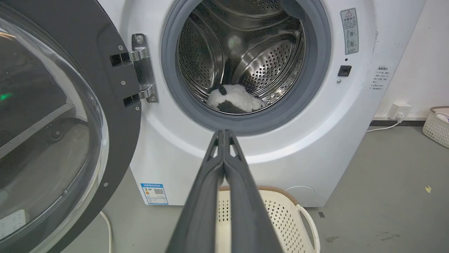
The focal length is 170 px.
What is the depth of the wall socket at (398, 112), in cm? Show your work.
Real span: about 10.6 cm
Edges: (395, 119), (404, 102)
Span in pixels = sqrt((404 - 395)^2 + (119 - 102)^2) = 19 px
Distance = focal length * real span / span in pixels = 170 * 10.6 / 19 = 94.8 cm
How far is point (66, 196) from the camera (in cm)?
25.7
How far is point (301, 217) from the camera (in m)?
0.585
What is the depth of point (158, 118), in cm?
41.7
